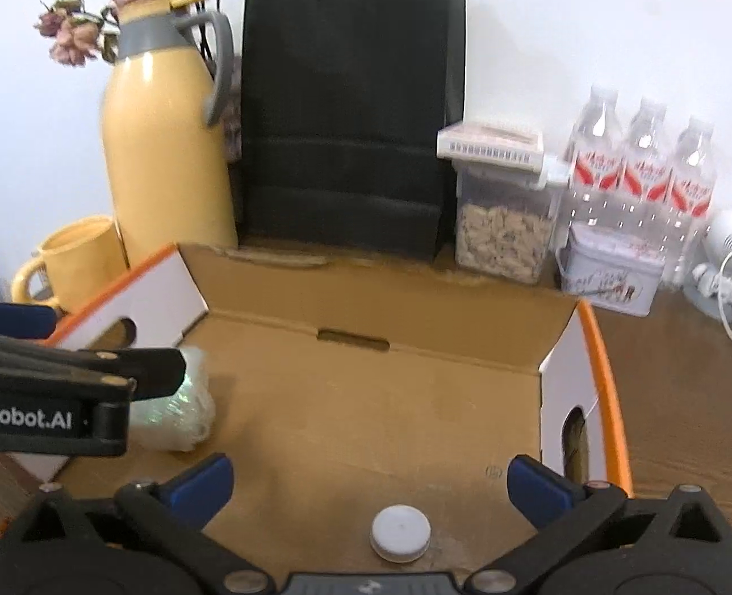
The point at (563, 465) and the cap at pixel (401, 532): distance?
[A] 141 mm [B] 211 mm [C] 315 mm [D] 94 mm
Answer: [D]
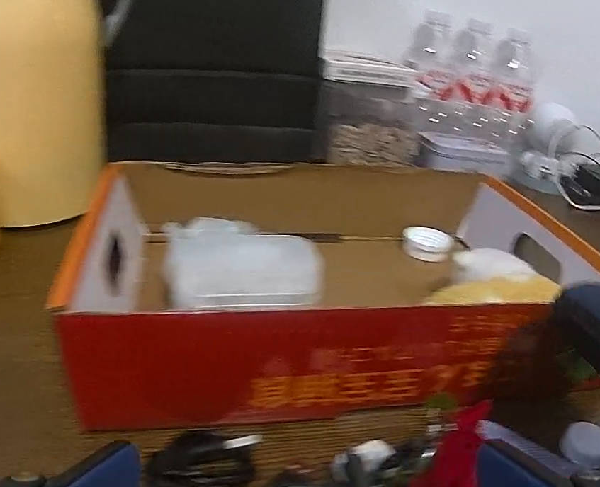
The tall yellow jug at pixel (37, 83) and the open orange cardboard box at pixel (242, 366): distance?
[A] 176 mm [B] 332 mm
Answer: [B]
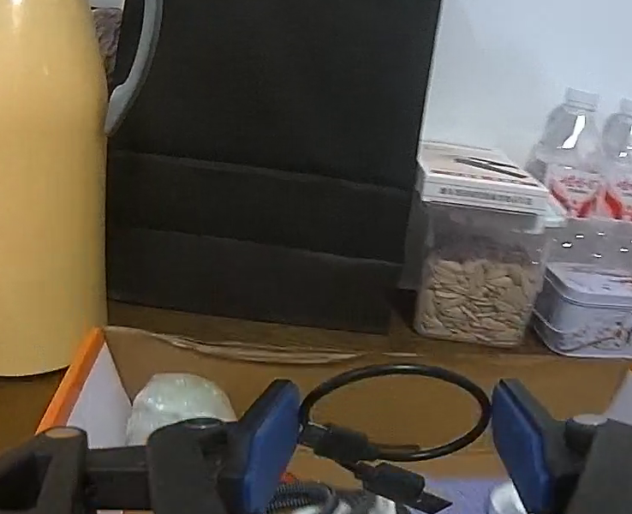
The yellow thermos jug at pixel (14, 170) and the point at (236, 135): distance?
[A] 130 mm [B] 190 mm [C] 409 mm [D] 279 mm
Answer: [B]
